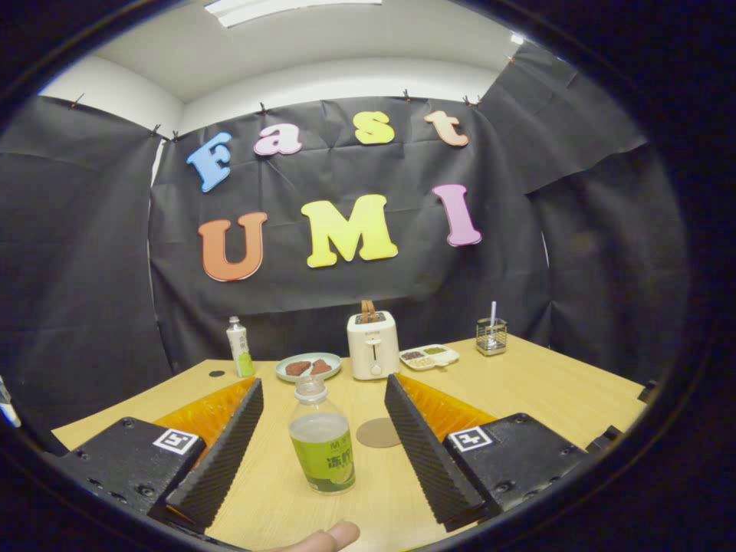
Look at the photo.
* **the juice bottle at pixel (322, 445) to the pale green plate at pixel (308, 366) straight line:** 21.3 in.
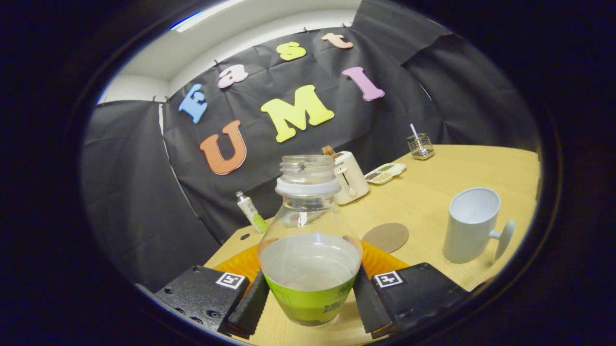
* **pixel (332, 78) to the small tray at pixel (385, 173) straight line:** 26.9 in.
